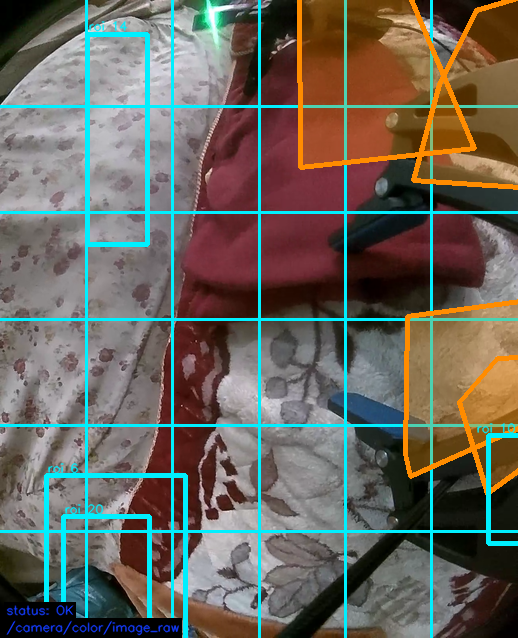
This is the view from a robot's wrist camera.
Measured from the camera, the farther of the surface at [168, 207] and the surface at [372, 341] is the surface at [168, 207].
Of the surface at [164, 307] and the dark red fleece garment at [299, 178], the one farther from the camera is the surface at [164, 307].
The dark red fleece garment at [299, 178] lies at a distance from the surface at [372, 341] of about 11.7 cm.
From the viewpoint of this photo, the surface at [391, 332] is 13.2 cm away.
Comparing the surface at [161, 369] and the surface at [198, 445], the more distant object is the surface at [161, 369].
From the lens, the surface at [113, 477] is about 26.0 cm away.
